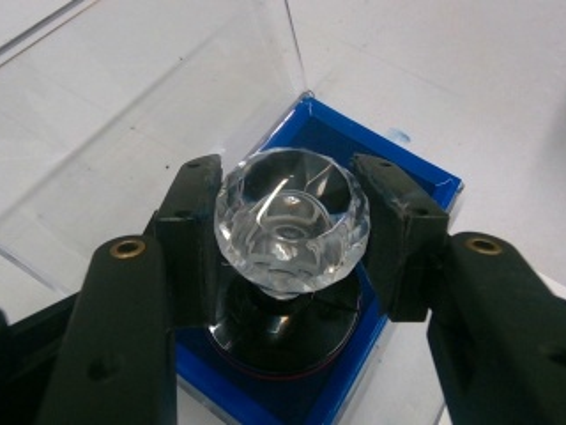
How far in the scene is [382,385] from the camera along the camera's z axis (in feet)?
0.483

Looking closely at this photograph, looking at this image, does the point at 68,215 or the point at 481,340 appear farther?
the point at 68,215

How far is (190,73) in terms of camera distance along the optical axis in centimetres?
20.9

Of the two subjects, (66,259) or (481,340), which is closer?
(481,340)

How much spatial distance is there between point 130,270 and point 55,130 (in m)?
0.152

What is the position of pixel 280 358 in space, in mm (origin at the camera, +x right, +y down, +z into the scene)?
(-1, 41, 107)

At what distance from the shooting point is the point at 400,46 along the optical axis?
0.234 meters

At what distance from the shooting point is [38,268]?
0.154 m

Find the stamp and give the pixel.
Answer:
[292, 231]

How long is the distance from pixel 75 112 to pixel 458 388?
20.1 centimetres

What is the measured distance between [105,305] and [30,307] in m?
0.114

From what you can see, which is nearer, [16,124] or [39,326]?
[39,326]

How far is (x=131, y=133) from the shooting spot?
18.8 cm

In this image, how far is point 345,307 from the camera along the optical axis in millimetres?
114

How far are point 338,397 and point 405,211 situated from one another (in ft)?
0.264

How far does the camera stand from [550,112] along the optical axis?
0.221 metres

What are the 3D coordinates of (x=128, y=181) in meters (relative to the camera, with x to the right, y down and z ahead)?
(-0.072, -0.014, 0.176)

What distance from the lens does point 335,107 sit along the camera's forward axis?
0.681ft
